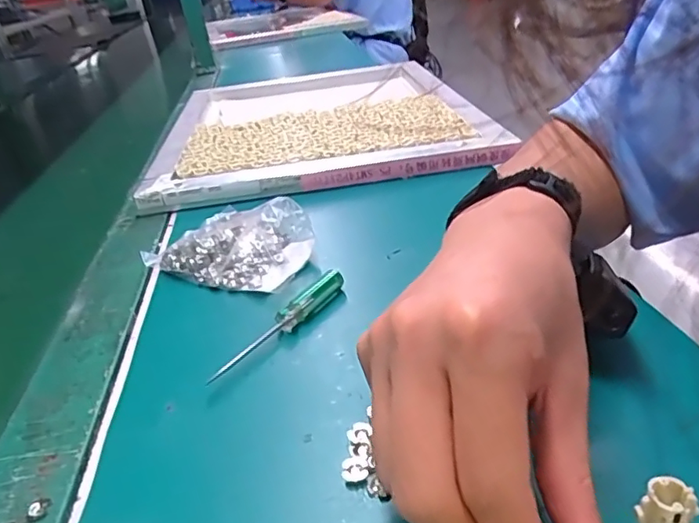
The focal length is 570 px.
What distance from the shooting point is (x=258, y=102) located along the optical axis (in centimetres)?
88.7

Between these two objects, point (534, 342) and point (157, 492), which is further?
point (157, 492)

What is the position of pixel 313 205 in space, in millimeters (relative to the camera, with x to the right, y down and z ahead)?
(-34, -52, 529)

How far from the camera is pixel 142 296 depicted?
399 millimetres

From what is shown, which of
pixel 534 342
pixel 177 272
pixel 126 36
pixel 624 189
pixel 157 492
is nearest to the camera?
pixel 534 342

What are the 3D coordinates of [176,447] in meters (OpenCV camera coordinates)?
(-0.083, 0.090, 0.276)

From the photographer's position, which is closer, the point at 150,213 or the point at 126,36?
the point at 150,213

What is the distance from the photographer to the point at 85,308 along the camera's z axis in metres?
0.394

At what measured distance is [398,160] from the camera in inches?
20.86

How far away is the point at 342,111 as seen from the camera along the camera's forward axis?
68.0 centimetres

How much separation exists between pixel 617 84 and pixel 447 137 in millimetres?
222

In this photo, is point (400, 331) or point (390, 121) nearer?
point (400, 331)

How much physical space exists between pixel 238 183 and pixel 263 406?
27.7 centimetres

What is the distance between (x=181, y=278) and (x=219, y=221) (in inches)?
2.51

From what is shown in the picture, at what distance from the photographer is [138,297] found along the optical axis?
40.0cm

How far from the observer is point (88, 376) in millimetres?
326

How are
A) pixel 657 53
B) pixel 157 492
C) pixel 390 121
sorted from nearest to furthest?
pixel 157 492
pixel 657 53
pixel 390 121

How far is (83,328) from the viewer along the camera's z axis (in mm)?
372

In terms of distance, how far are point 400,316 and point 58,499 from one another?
179 millimetres

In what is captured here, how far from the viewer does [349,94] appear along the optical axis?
909 mm

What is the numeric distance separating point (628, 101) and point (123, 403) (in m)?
0.343

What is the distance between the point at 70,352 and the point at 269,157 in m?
0.286

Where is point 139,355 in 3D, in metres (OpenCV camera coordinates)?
(-0.126, 0.056, 0.342)
